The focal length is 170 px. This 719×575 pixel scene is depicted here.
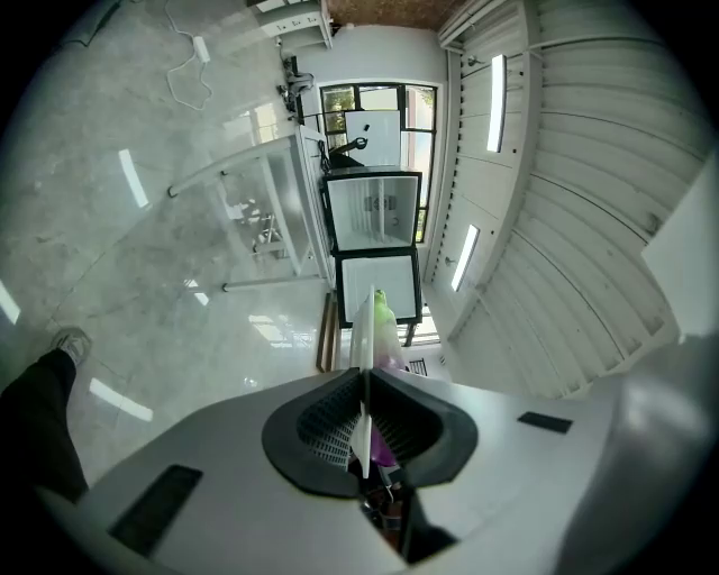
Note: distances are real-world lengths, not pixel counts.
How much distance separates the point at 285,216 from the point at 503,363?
10.196 ft

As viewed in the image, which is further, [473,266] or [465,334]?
[465,334]

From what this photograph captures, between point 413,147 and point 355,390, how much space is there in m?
4.051

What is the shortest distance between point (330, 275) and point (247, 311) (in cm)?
84.3

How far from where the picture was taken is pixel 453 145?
2438 millimetres

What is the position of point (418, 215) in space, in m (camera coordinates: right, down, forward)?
(0.291, -0.359, 0.817)

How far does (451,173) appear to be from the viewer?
9.289 ft

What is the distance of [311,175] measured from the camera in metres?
0.629

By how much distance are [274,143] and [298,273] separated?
26.89 inches

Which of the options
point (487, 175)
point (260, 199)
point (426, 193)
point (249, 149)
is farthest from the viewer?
point (426, 193)

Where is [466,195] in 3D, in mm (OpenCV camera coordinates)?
(1903, -1612, 2596)

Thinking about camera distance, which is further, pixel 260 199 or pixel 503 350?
pixel 503 350

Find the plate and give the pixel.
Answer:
(363, 338)

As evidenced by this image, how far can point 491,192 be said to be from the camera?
6.404ft

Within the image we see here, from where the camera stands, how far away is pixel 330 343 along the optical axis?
128.18 inches

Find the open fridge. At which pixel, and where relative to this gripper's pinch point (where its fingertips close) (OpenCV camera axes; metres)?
(372, 213), offset (0.058, -0.494, 0.901)

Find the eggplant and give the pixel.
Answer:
[381,319]

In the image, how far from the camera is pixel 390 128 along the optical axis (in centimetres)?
217.3

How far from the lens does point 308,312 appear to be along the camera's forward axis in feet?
8.529

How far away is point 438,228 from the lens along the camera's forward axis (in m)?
3.731
